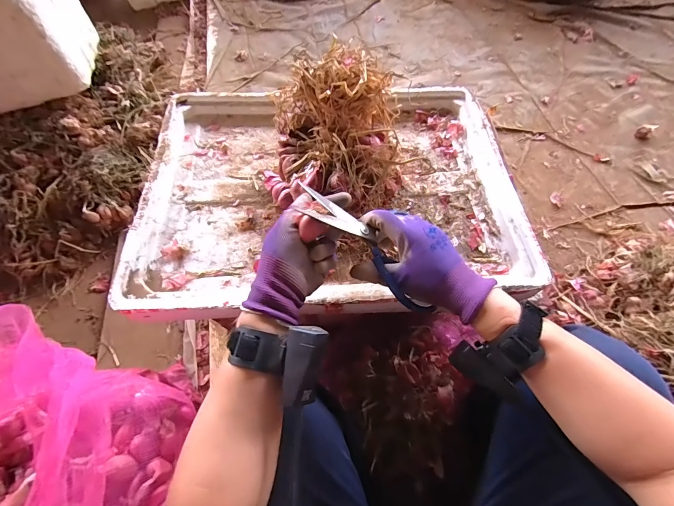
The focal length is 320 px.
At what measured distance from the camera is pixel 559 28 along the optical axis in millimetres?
1282

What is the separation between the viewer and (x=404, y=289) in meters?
0.337

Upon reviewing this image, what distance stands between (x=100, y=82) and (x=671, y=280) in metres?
1.729

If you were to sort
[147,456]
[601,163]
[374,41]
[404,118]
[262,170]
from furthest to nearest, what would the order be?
1. [374,41]
2. [601,163]
3. [404,118]
4. [262,170]
5. [147,456]

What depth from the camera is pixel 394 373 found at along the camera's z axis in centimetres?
51.5

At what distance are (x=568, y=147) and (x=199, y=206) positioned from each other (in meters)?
1.106

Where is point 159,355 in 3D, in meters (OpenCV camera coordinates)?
(-0.438, 0.253, 0.795)

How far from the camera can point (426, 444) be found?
18.55 inches

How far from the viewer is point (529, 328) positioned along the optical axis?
0.298 metres

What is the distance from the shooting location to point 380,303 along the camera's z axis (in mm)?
417

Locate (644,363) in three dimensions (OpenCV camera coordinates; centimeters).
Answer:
(32.9, 11.8, 34.4)

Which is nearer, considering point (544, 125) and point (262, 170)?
point (262, 170)

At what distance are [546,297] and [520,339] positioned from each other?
1.995 ft

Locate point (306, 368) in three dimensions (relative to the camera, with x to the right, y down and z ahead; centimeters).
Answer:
(-2.7, 10.3, 28.6)

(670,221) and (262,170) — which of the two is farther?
(670,221)

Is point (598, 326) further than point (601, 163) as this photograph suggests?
No

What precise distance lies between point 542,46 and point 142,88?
1476mm

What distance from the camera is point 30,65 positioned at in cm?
85.0

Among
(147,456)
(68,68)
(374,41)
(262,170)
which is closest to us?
(147,456)

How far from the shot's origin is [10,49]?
0.815 metres

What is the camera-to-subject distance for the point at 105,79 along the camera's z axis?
109.8 cm

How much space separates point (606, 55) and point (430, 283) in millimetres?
1494

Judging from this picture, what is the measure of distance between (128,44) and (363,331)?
1.457 metres
